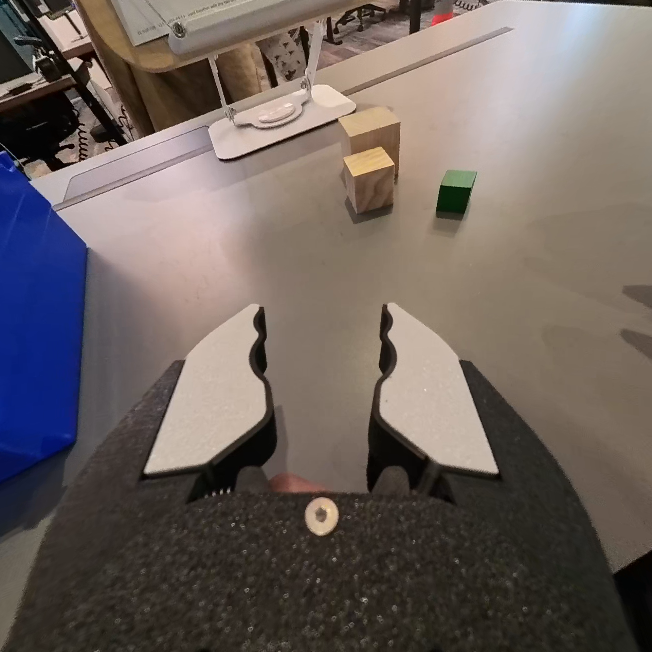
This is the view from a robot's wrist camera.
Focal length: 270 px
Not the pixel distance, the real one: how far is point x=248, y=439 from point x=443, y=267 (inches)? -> Approx. 8.0 inches
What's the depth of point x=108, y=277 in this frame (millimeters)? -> Approx. 295 millimeters
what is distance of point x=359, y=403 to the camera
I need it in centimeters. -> Approx. 17.1 centimeters
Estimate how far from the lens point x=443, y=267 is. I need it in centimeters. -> Approx. 21.9 centimeters
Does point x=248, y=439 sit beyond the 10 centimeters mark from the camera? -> No
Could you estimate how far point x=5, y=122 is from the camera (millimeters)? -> Approx. 1657 millimeters
